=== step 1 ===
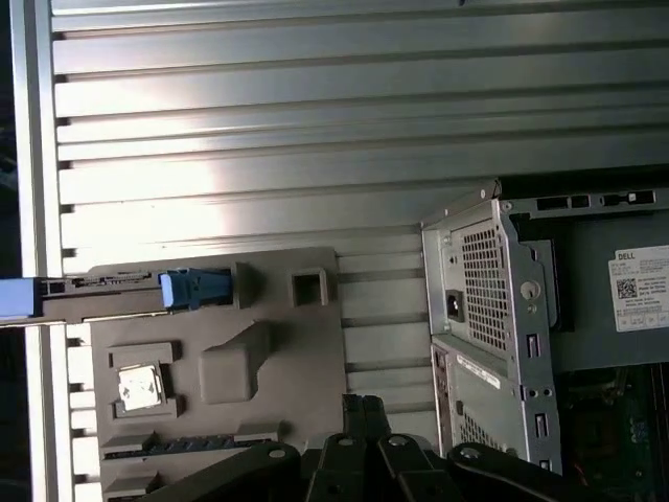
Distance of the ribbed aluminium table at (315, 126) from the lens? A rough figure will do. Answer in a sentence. The distance from the camera to the ribbed aluminium table at (315, 126) is 38 cm.
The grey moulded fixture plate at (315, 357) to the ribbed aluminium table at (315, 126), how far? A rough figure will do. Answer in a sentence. The grey moulded fixture plate at (315, 357) and the ribbed aluminium table at (315, 126) sit about 21 cm from each other.
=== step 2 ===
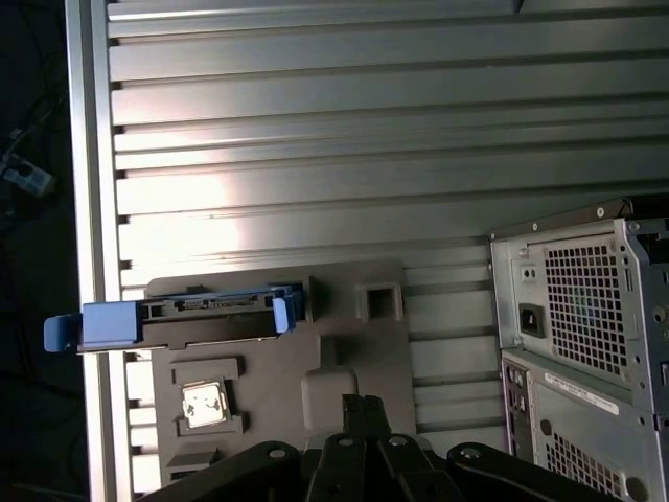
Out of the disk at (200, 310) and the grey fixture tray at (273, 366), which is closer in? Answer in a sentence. Of the two, the disk at (200, 310) and the grey fixture tray at (273, 366), the one nearest the camera is the disk.
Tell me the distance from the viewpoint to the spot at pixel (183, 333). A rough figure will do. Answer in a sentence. The spot at pixel (183, 333) is at a depth of 20 cm.
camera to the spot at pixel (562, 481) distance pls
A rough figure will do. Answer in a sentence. The distance from the camera to the spot at pixel (562, 481) comes out to 9 cm.
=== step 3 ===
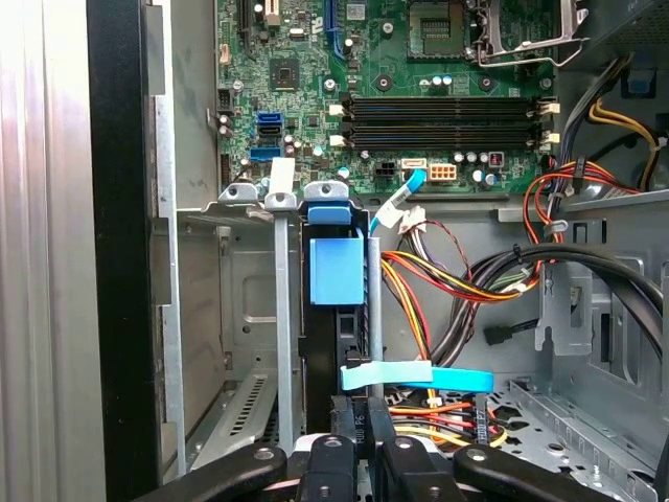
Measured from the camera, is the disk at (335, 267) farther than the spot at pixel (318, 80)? no
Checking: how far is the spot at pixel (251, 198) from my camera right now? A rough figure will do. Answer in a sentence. The spot at pixel (251, 198) lies at roughly 16 cm from the camera.
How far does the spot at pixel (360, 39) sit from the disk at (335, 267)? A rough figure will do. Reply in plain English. Straight-line distance, the disk at (335, 267) to the spot at pixel (360, 39): 21 cm.
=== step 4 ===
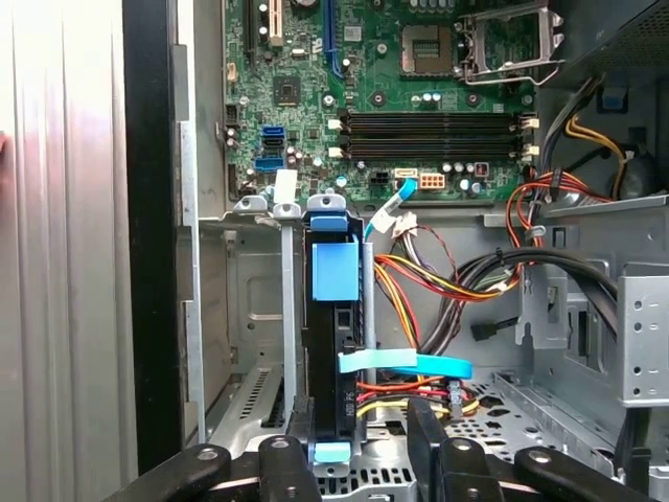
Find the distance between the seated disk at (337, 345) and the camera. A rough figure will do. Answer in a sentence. From the viewpoint of this photo, the seated disk at (337, 345) is 19 cm away.
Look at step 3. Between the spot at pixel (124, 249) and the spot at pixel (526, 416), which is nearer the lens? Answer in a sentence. In the depth comparison of the spot at pixel (526, 416) and the spot at pixel (124, 249), the closer one is the spot at pixel (124, 249).
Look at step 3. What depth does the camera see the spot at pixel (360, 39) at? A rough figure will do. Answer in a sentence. The z-distance from the camera to the spot at pixel (360, 39) is 30 cm.
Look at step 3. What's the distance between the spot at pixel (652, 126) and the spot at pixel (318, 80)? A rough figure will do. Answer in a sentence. The estimated distance from the spot at pixel (318, 80) to the spot at pixel (652, 126) is 26 cm.
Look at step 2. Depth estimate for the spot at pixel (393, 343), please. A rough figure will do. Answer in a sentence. The camera is separated from the spot at pixel (393, 343) by 35 cm.
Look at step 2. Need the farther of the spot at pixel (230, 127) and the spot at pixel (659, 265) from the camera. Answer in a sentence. Of the spot at pixel (230, 127) and the spot at pixel (659, 265), the more remote from the camera is the spot at pixel (230, 127).
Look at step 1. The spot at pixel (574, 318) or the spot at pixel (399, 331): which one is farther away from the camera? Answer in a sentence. Comparing the spot at pixel (574, 318) with the spot at pixel (399, 331), the object at greater depth is the spot at pixel (399, 331).
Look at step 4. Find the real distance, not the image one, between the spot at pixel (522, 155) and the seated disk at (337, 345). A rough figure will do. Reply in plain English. Straight-line distance, the spot at pixel (522, 155) to the seated disk at (337, 345): 22 cm.
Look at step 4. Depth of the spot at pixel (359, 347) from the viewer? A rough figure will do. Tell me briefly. The depth of the spot at pixel (359, 347) is 19 cm.
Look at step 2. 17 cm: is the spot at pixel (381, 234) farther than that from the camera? yes
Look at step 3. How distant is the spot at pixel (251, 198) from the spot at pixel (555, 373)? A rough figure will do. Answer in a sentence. The direct distance between the spot at pixel (555, 373) and the spot at pixel (251, 198) works out to 27 cm.
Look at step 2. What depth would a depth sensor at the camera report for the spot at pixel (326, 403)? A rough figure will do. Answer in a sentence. The distance from the camera to the spot at pixel (326, 403) is 21 cm.
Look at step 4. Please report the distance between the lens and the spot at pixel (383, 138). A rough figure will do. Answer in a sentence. Seen from the camera, the spot at pixel (383, 138) lies at a depth of 32 cm.
